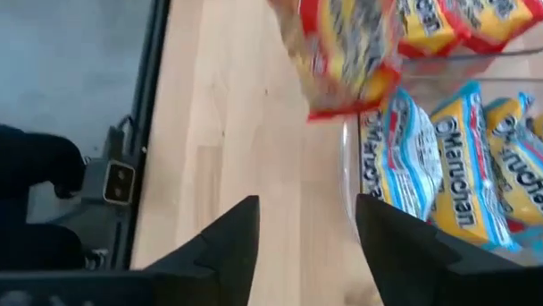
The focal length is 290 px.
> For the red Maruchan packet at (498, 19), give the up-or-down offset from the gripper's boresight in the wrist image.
3.4 inches up
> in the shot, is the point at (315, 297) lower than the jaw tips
yes
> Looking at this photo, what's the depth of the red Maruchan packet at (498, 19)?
10.8 inches
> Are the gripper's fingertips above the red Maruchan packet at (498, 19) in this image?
no
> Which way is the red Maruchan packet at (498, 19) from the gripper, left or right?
right
